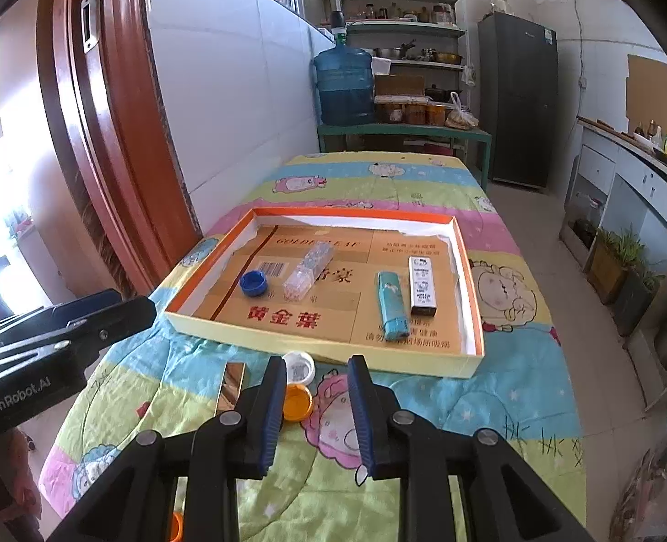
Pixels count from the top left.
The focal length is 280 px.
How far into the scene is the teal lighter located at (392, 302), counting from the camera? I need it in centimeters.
The camera is 26.4 cm from the teal lighter located at (392, 302).
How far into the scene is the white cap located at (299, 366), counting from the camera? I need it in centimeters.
The camera is 23.0 cm from the white cap located at (299, 366).
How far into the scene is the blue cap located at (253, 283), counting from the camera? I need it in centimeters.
The camera is 31.5 cm from the blue cap located at (253, 283).
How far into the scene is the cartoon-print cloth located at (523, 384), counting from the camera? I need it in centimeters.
The camera is 19.2 cm from the cartoon-print cloth located at (523, 384).
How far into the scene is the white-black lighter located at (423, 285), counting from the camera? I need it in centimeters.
The camera is 27.9 cm from the white-black lighter located at (423, 285).
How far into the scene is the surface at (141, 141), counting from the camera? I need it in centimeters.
The camera is 28.9 cm from the surface at (141, 141).
